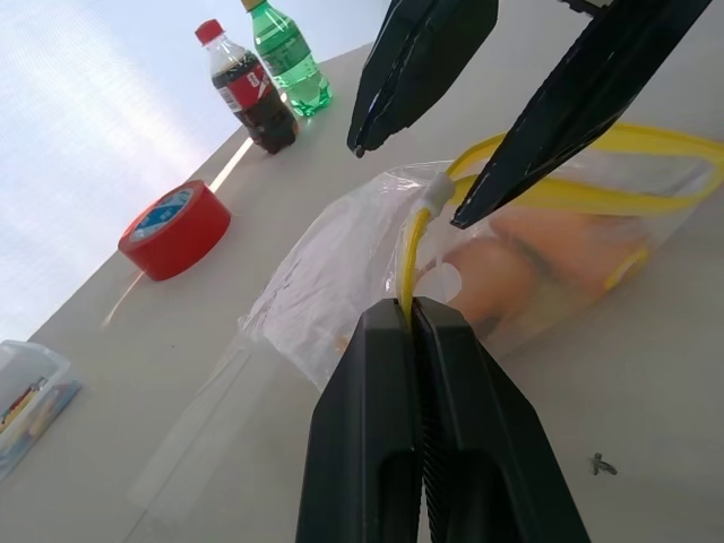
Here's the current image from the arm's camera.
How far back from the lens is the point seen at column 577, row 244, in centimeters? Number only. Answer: 19.9
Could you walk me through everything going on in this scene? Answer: A black gripper is pinching the yellow edge of a clear plastic bag that holds some orange-brown items, and two more black jaw-like parts reach in from the top. Behind it on a pale surface are a roll of red tape, a bottle of dark liquid with a red cap and a green bottle. A clear plastic container sits at the left edge.
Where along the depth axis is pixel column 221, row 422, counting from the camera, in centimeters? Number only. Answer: 25.6
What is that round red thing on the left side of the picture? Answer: A roll of red tape
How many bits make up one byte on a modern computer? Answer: Eight bits
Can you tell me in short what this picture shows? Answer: A black gripper holds the yellow zip edge of a clear plastic bag on a light tabletop, with bottles and red tape in the background.
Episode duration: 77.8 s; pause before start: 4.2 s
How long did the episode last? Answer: The episode lasted 77.8 seconds.
